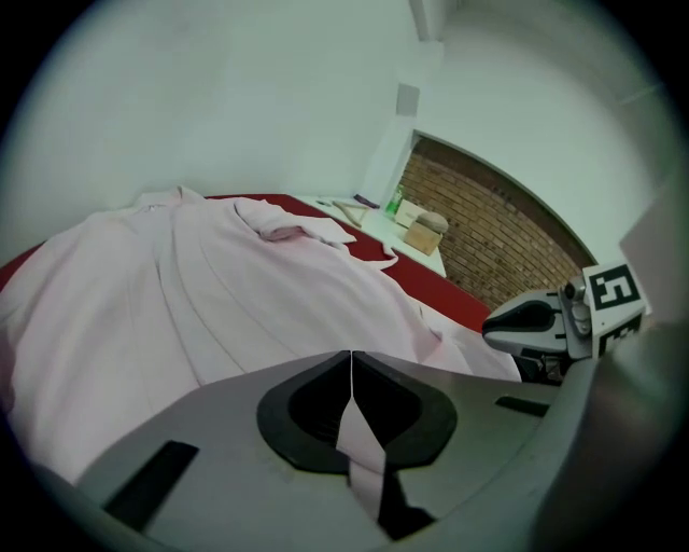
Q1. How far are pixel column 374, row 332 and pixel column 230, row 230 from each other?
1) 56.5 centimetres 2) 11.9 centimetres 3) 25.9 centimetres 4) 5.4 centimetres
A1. 3) 25.9 centimetres

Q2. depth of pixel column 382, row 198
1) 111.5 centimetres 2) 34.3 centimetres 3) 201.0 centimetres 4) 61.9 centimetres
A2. 1) 111.5 centimetres

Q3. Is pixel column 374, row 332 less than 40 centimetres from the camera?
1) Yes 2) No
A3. 1) Yes

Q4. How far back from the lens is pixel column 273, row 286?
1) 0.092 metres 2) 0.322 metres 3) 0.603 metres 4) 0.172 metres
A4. 4) 0.172 metres

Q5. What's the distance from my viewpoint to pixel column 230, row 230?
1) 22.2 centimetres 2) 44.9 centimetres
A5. 1) 22.2 centimetres

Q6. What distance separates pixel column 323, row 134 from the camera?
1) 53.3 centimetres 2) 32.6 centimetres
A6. 1) 53.3 centimetres

